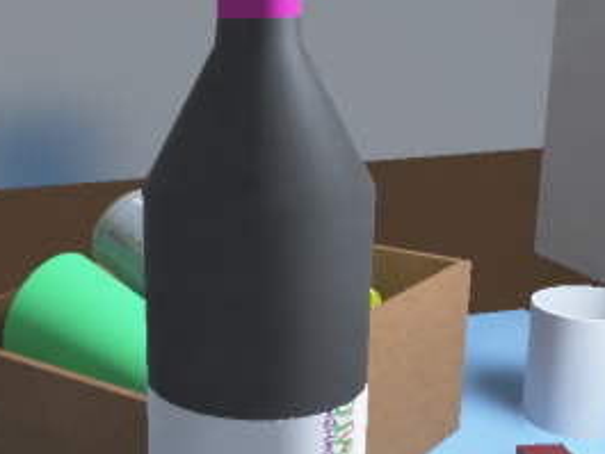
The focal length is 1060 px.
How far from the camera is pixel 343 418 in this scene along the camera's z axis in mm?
401

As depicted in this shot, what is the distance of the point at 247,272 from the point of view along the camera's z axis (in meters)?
0.370

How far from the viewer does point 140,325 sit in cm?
56.5

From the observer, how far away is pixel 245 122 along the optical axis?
0.372 metres

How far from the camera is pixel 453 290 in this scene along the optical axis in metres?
0.698
